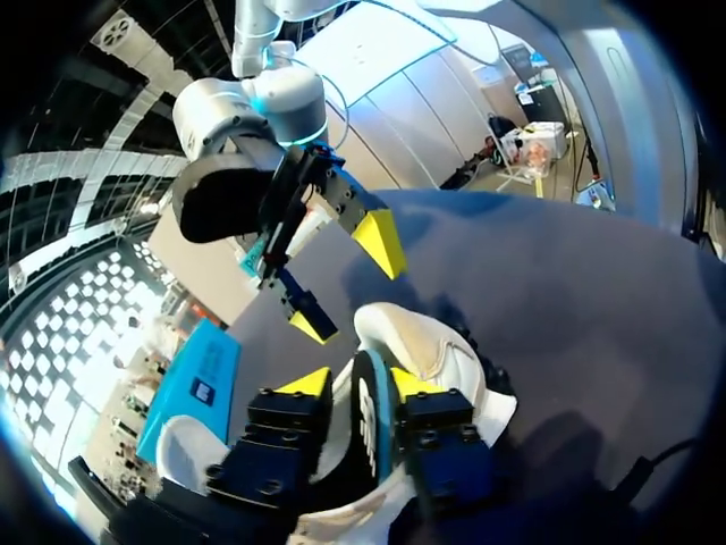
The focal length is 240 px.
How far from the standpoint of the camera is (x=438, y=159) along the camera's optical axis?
6.824 feet

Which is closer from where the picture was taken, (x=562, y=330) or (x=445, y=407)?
(x=445, y=407)

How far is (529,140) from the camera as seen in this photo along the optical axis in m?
1.367

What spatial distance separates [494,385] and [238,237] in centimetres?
182.4

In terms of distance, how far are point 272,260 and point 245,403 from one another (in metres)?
0.346

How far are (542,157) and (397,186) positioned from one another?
1.325 metres

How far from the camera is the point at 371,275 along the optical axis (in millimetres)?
401

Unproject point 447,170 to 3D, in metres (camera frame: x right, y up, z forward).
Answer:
(0.873, 1.087, 2.150)

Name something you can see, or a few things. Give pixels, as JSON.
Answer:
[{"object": "insole", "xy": [373, 414]}]

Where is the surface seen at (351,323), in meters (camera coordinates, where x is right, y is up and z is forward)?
(-0.015, -0.065, 0.344)

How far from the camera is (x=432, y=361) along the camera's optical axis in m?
0.100

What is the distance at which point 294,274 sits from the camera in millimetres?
735

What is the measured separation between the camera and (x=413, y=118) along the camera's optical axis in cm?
184.9

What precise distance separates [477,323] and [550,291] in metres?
0.078

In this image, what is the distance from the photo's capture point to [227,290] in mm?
2295

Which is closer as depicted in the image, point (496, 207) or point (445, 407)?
point (445, 407)

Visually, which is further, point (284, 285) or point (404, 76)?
point (404, 76)

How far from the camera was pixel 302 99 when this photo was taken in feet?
0.773
